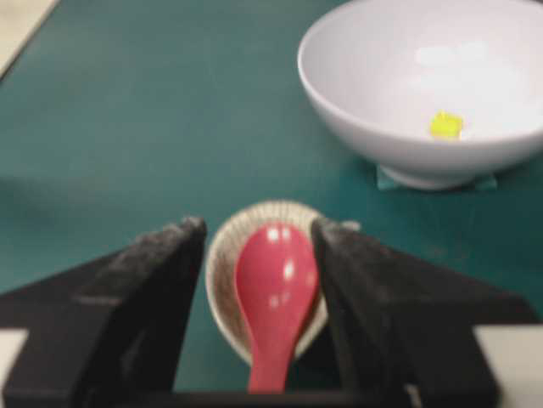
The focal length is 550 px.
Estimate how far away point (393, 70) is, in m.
0.35
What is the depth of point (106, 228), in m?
0.31
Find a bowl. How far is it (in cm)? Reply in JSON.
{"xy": [339, 94], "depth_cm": 32.4}
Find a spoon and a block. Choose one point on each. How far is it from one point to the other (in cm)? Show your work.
Spoon: at (275, 289), depth: about 24.0 cm
Block: at (446, 124), depth: about 31.6 cm
Offset in the image plane: about 13.0 cm
Depth offset = 31.6 - 24.0 = 7.6 cm
Distance = sqrt(offset in the image plane^2 + depth offset^2) = sqrt(13.0^2 + 7.6^2) = 15.1 cm
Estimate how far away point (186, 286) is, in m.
0.13
